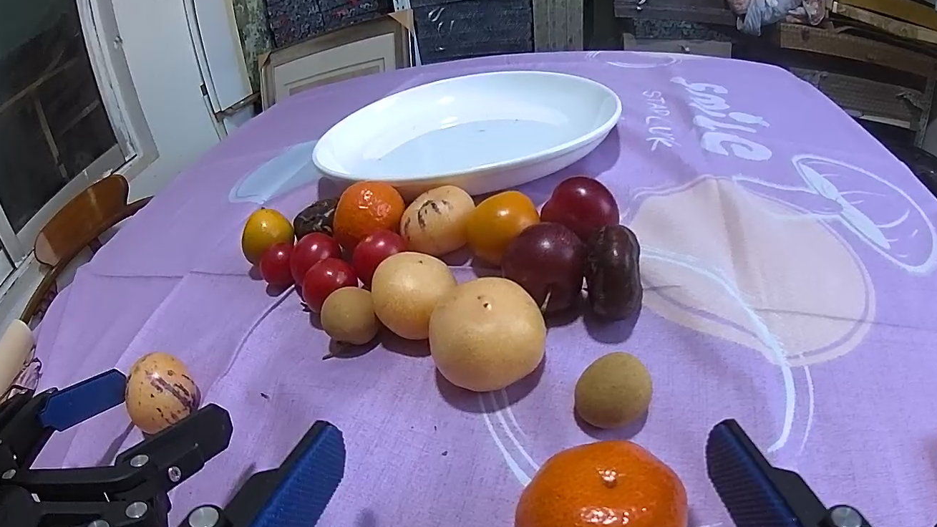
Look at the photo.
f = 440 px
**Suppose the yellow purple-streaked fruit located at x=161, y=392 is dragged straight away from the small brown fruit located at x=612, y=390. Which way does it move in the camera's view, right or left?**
left

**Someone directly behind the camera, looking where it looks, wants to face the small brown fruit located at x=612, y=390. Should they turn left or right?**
right

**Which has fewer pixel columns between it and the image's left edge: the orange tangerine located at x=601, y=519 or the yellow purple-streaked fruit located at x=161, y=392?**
the yellow purple-streaked fruit

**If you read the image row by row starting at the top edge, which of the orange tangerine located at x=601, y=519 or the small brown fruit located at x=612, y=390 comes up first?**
the small brown fruit

